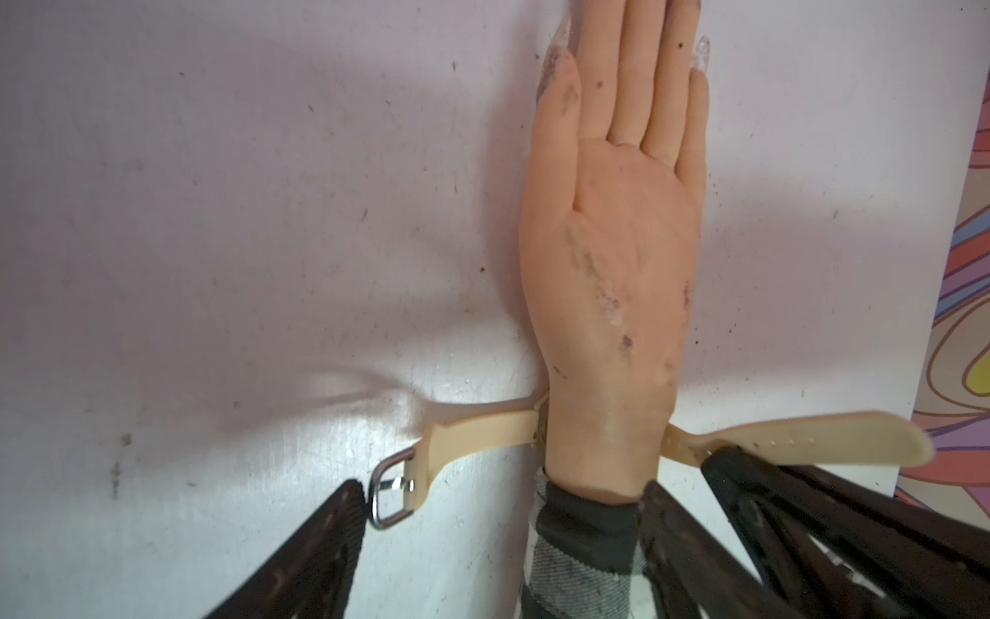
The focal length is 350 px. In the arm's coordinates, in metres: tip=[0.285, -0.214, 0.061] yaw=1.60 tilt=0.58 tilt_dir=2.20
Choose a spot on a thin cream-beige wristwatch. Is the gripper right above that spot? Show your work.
Thin cream-beige wristwatch: pixel (481, 432)
Going straight down, the gripper lands at: (438, 426)
Gap right in the image ≈ 0.018 m
Gap up in the image ≈ -0.006 m
Image right, in the arm's axes = (cos(yaw), sin(yaw)) = (cos(1.60), sin(1.60)) = (-0.029, 1.000)
Image up, in the arm's axes = (-sin(yaw), cos(yaw)) = (-1.000, -0.029)
Move = gap right · image right + gap up · image up = 0.018 · (-0.029, 1.000) + (-0.006) · (-1.000, -0.029) = (0.005, 0.018) m
Goal = tip + move = (0.285, -0.214) + (0.005, 0.018) = (0.290, -0.196) m
Length of the move = √(0.005² + 0.018²) = 0.019 m
Lined up (within 0.02 m)? 0.019 < 0.02, so yes
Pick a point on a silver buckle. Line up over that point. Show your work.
Silver buckle: pixel (393, 495)
Going straight down, the gripper lands at: (438, 426)
Gap right in the image ≈ -0.019 m
Gap up in the image ≈ -0.022 m
Image right, in the arm's axes = (cos(yaw), sin(yaw)) = (cos(1.60), sin(1.60)) = (-0.029, 1.000)
Image up, in the arm's axes = (-sin(yaw), cos(yaw)) = (-1.000, -0.029)
Move = gap right · image right + gap up · image up = -0.019 · (-0.029, 1.000) + (-0.022) · (-1.000, -0.029) = (0.023, -0.018) m
Goal = tip + move = (0.285, -0.214) + (0.023, -0.018) = (0.308, -0.232) m
Length of the move = √(0.023² + (-0.018)²) = 0.029 m
Lined up to begin with (within 0.02 m)? 0.029 ≥ 0.02, so no
